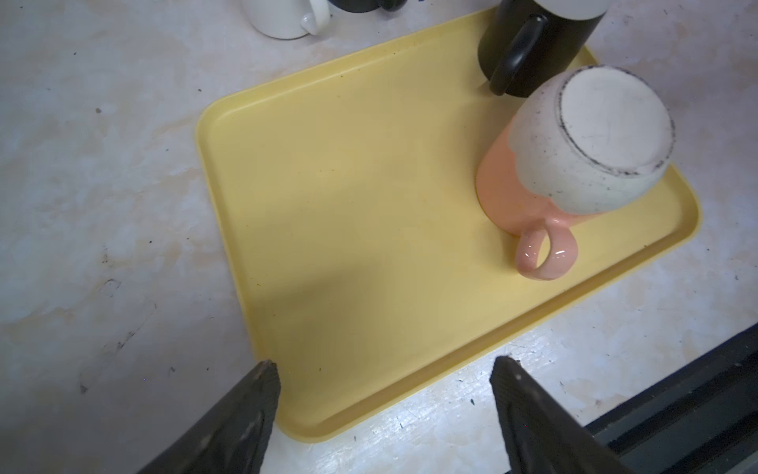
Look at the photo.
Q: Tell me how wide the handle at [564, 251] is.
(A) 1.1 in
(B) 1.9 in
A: B
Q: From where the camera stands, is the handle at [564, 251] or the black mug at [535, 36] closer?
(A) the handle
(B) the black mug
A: A
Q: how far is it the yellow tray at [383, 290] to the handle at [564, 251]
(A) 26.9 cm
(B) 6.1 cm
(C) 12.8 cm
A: C
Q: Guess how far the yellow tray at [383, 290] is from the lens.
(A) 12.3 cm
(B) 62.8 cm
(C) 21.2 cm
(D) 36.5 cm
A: C
